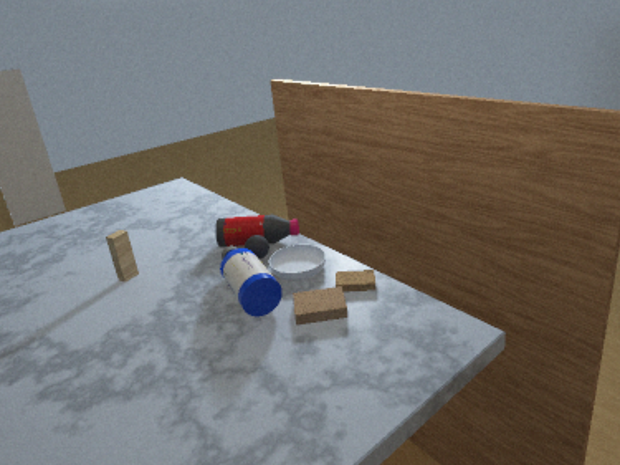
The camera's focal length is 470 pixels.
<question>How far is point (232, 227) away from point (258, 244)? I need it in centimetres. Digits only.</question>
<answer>8</answer>
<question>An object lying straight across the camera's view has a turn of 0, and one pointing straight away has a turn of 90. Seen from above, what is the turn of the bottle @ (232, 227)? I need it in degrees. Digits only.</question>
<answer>4</answer>
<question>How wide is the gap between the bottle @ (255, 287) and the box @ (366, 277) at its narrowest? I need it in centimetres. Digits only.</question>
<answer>8</answer>
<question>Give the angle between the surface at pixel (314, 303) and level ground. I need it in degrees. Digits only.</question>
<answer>1</answer>
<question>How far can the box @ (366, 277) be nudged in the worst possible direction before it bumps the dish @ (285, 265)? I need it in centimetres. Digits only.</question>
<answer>3</answer>
